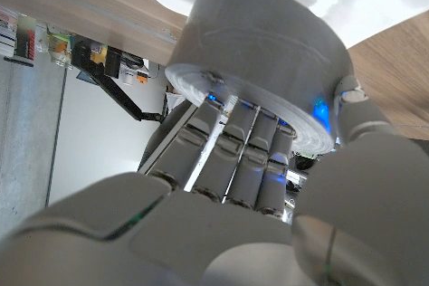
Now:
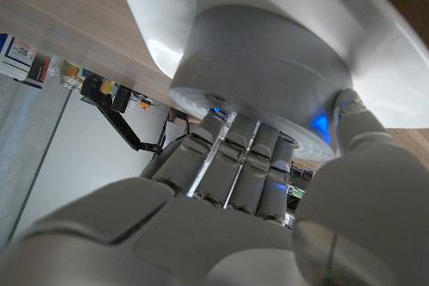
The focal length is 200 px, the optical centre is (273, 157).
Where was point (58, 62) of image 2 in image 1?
[43, 37]
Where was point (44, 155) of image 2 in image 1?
[56, 139]
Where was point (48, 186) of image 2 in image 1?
[66, 169]
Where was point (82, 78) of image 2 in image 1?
[72, 52]
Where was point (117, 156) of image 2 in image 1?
[124, 134]
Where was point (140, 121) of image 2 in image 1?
[141, 97]
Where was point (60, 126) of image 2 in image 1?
[64, 109]
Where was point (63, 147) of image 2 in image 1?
[72, 130]
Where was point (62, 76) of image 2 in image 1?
[52, 53]
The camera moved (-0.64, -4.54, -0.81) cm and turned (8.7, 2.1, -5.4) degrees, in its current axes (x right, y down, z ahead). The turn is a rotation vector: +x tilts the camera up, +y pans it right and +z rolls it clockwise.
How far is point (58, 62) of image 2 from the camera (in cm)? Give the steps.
Match in image 1: (43, 37)
Lens distortion: small, but non-square pixels can throw off triangulation
Depth ≈ 96.5 cm
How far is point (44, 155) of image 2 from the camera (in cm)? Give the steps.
Match in image 1: (56, 139)
Lens distortion: small
Without the rotation = (56, 139) rotated by (-8.7, -2.1, 5.4) degrees = (43, 148)
Shift in y = 148 - 155 = -7 px, too small to triangulate
Depth ≈ 172.1 cm
